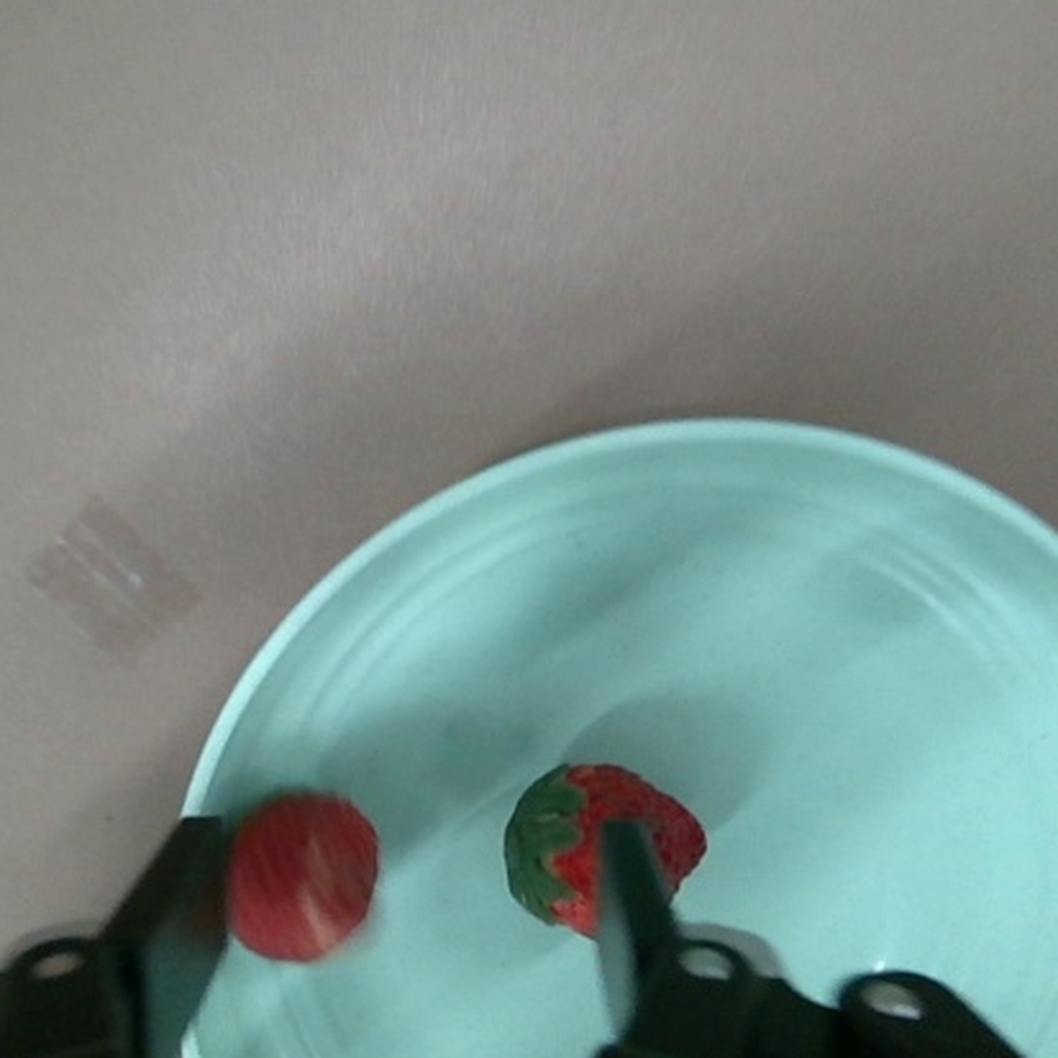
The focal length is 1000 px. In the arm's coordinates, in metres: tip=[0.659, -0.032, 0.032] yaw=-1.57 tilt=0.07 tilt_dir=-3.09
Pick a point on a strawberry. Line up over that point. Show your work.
Strawberry: at (301, 877)
Where the gripper would land: (418, 779)
Gap right in the image: about -0.019 m
Gap up in the image: about -0.003 m
Image right, in the arm's axes = (cos(yaw), sin(yaw)) = (cos(-1.57), sin(-1.57)) = (0.001, -1.000)
Image up, in the arm's axes = (-sin(yaw), cos(yaw)) = (1.000, 0.001)
Move = gap right * image right + gap up * image up = -0.019 * (0.001, -1.000) + (-0.003) * (1.000, 0.001) = (-0.003, 0.019) m
New position = tip + move = (0.659, -0.032) + (-0.003, 0.019) = (0.656, -0.013) m
Distance to move = sqrt((-0.003)^2 + 0.019^2) = 0.019 m
Lined up already (within 0.02 m)? 0.019 < 0.02, so yes
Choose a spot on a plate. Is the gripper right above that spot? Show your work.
Plate: at (928, 736)
Where the gripper would land: (418, 779)
Gap right in the image: about 0.100 m
Gap up in the image: about 0.007 m
Image right, in the arm's axes = (cos(yaw), sin(yaw)) = (cos(-1.57), sin(-1.57)) = (0.001, -1.000)
Image up, in the arm's axes = (-sin(yaw), cos(yaw)) = (1.000, 0.001)
Move = gap right * image right + gap up * image up = 0.100 * (0.001, -1.000) + 0.007 * (1.000, 0.001) = (0.007, -0.100) m
New position = tip + move = (0.659, -0.032) + (0.007, -0.100) = (0.666, -0.132) m
Distance to move = sqrt(0.007^2 + (-0.100)^2) = 0.100 m
Lined up (within 0.02 m)? 0.100 >= 0.02, so no
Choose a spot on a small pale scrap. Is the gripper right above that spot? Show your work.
Small pale scrap: at (113, 582)
Where the gripper would land: (418, 779)
Gap right in the image: about -0.061 m
Gap up in the image: about 0.039 m
Image right, in the arm's axes = (cos(yaw), sin(yaw)) = (cos(-1.57), sin(-1.57)) = (0.001, -1.000)
Image up, in the arm's axes = (-sin(yaw), cos(yaw)) = (1.000, 0.001)
Move = gap right * image right + gap up * image up = -0.061 * (0.001, -1.000) + 0.039 * (1.000, 0.001) = (0.039, 0.061) m
New position = tip + move = (0.659, -0.032) + (0.039, 0.061) = (0.698, 0.029) m
Distance to move = sqrt(0.039^2 + 0.061^2) = 0.072 m
Lined up (within 0.02 m)? 0.072 >= 0.02, so no
